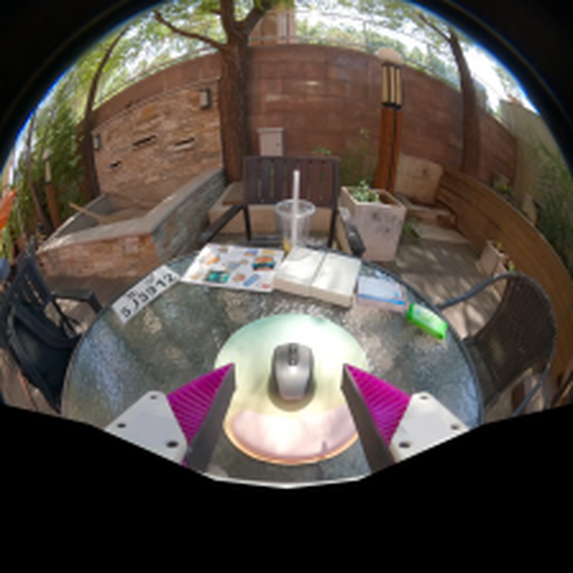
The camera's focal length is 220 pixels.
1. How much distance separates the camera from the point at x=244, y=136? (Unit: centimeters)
The point at x=244, y=136 lies at roughly 246.0 centimeters from the camera.
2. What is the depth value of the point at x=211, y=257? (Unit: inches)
From the lens, the point at x=211, y=257 is about 20.4 inches away.
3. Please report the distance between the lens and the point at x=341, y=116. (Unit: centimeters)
The depth of the point at x=341, y=116 is 231.8 centimeters.
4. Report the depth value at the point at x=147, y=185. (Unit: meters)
The range from the camera to the point at x=147, y=185 is 2.836 meters.
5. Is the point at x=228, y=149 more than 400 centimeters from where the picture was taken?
nope
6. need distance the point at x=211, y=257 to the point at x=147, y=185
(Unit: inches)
The Euclidean distance from the point at x=211, y=257 to the point at x=147, y=185 measures 137.4 inches.
